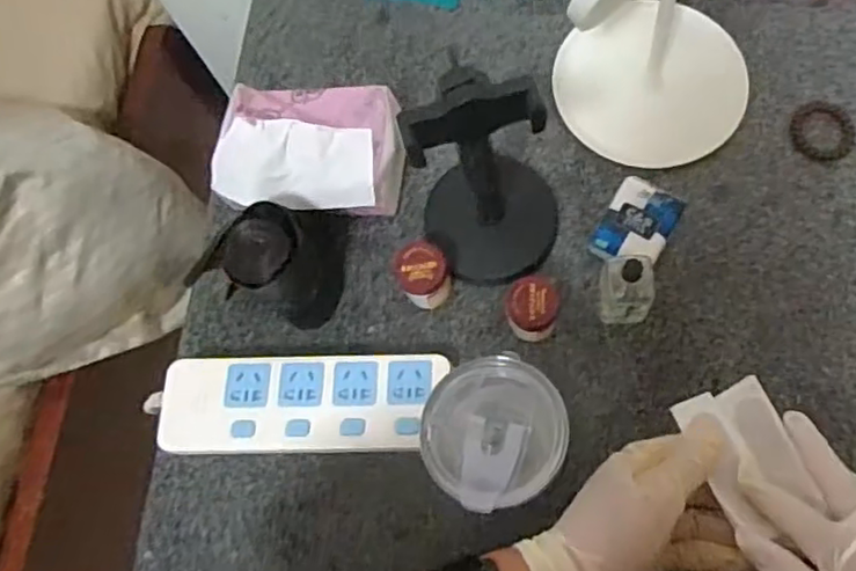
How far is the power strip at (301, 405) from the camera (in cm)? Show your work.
Opposite edges: (156, 407), (427, 403)
Actual span ≈ 20.8 cm
Span in pixels = √((427 − 156)² + (407 − 403)²) = 271 px
Focal length ≈ 750 px
Depth = focal length × actual span / span in pixels = 750 × 20.8 / 271 = 57.6 cm
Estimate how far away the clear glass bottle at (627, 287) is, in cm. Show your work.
Opposite edges: (627, 256), (627, 326)
Actual span ≈ 5.3 cm
Span in pixels = 326 − 256 = 70 px
Depth = focal length × actual span / span in pixels = 750 × 5.3 / 70 = 56.8 cm
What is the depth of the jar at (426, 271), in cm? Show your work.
Opposite edges: (422, 239), (422, 310)
Actual span ≈ 5.6 cm
Span in pixels = 310 − 239 = 71 px
Depth = focal length × actual span / span in pixels = 750 × 5.6 / 71 = 59.2 cm
